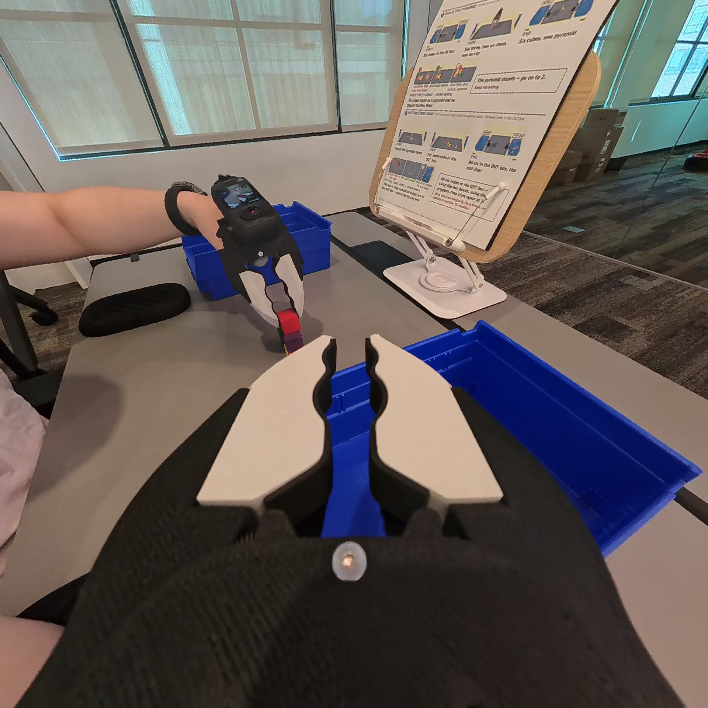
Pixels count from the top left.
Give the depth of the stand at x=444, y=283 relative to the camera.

approx. 0.600 m

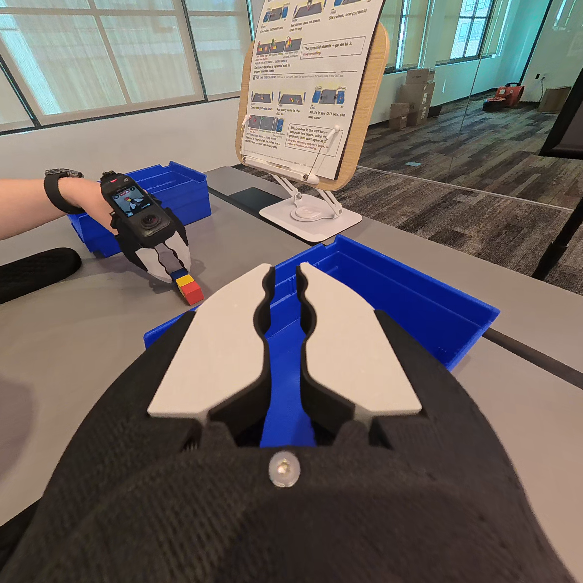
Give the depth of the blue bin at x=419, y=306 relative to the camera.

approx. 0.325 m

